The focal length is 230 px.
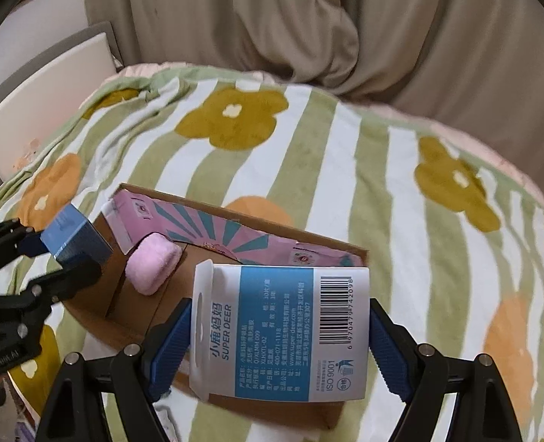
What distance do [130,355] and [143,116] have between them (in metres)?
0.57

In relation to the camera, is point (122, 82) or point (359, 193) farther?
point (122, 82)

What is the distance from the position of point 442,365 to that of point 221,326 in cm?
9.7

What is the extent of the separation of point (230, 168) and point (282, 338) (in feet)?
1.07

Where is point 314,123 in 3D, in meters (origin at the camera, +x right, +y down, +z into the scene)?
(0.084, -0.197, 0.435)

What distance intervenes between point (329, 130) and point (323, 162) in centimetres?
9.3

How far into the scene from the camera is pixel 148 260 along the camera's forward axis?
244 mm

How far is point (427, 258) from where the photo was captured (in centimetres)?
27.2

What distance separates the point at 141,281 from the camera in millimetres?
236

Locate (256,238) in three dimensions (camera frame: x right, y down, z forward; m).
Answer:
(-0.015, 0.017, 0.229)

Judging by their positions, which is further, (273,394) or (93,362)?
(273,394)

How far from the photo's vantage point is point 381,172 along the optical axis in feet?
1.21

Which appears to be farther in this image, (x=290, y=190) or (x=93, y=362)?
(x=290, y=190)

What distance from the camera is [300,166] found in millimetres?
379

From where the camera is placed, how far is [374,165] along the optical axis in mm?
376

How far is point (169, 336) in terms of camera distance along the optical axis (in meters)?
0.08

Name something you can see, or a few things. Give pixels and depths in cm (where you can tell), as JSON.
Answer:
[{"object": "blue box", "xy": [74, 238]}, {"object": "pink packet", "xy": [216, 231]}, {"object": "pink soft block", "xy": [151, 263], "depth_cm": 24.3}]

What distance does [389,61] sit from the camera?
18.25 inches
